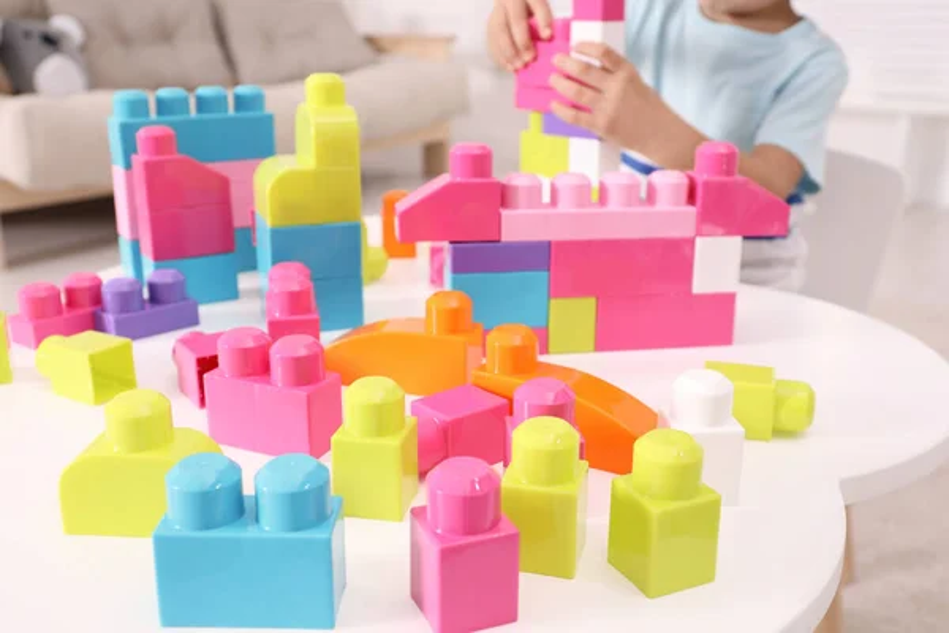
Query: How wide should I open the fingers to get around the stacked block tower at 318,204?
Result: ~5.7 cm
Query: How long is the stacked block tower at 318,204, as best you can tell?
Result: ~14.4 cm
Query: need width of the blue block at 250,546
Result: ~6.3 cm
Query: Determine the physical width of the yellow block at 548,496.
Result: ~3.4 cm
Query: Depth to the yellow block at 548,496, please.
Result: ~60.3 cm
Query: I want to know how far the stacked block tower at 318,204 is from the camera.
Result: ~86.4 cm
